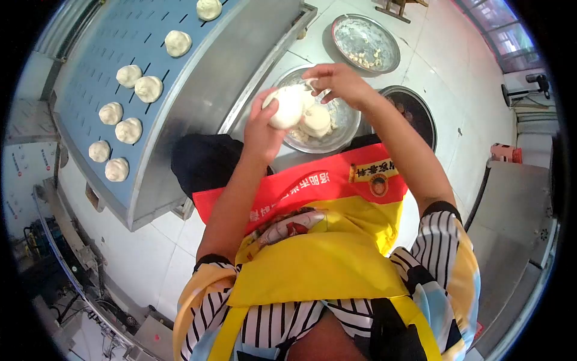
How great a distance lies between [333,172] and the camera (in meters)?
0.493

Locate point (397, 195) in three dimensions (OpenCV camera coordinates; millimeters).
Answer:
(286, 42, 397)

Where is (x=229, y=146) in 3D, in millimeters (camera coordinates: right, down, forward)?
(-142, -86, 469)

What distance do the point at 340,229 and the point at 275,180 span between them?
0.735ft

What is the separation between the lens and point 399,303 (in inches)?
5.70

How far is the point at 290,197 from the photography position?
0.461m

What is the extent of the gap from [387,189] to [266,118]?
13.53 inches

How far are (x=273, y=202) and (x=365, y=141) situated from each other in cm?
38.3

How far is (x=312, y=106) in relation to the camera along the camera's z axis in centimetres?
75.9

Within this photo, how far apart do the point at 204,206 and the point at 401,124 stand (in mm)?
441

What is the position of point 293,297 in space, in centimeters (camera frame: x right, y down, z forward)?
(1.2, 13.1, 17.2)

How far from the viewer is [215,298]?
0.191m

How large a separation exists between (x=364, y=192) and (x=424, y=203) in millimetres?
210

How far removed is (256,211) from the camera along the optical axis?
17.93 inches

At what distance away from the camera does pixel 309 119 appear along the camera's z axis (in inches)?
29.37

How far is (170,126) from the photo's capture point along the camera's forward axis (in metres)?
0.359

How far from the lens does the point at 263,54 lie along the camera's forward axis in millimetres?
622
